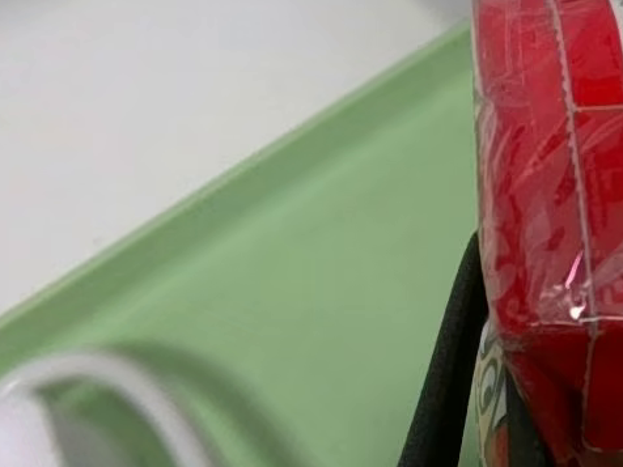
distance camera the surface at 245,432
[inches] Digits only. 7.1
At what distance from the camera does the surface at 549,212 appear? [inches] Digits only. 2.8
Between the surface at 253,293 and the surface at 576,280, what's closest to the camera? surface at 576,280
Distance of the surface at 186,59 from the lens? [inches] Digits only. 10.0
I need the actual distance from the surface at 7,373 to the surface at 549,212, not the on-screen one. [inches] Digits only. 6.6
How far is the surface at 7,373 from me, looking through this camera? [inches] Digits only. 8.3
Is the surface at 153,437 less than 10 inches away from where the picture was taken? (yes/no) yes
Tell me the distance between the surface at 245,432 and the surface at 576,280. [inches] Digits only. 4.9
